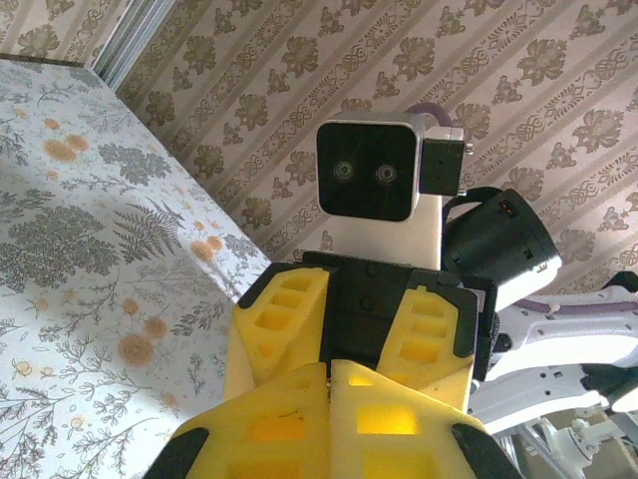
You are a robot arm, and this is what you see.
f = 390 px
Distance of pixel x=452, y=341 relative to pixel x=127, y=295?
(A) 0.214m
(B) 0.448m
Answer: (B)
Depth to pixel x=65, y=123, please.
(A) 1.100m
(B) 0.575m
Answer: (B)
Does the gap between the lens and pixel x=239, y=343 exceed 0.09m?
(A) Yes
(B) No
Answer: (A)
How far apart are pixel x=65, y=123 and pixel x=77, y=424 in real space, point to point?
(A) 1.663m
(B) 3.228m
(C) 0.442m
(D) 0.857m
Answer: (C)
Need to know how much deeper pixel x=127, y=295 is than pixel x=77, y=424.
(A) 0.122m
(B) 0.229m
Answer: (A)
